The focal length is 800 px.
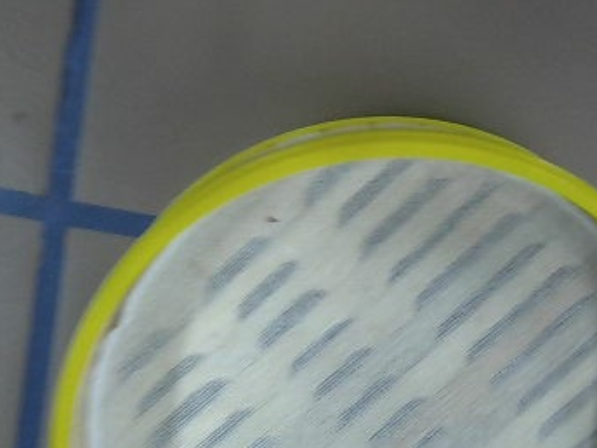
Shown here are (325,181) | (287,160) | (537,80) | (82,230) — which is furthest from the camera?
(82,230)

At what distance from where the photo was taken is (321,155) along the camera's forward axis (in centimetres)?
24.7

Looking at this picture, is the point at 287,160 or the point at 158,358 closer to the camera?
the point at 287,160

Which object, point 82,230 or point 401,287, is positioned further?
point 82,230

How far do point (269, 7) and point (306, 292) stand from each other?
104mm

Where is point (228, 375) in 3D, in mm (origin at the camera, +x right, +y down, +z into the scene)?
(-25, 54, 286)

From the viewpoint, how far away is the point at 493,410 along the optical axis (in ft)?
0.93

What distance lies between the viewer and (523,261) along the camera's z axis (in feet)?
0.90

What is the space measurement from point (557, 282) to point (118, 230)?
6.47 inches

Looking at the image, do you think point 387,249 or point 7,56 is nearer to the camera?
point 387,249

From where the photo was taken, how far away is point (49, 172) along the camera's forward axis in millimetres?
311

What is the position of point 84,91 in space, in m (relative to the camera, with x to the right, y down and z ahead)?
(-0.079, -0.049, 0.304)

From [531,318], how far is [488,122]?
0.07 meters

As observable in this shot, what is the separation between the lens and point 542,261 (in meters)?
0.27

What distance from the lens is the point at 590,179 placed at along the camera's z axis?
0.30 meters

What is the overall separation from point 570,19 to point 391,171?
9.0 cm

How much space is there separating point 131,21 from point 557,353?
0.20m

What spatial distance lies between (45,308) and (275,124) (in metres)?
0.12

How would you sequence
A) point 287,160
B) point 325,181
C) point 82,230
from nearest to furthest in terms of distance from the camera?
point 287,160, point 325,181, point 82,230

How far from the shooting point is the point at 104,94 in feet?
1.00

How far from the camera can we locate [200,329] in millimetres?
282

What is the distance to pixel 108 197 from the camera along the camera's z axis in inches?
12.23

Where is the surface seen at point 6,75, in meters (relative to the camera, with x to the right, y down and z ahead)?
(-0.107, -0.054, 0.305)
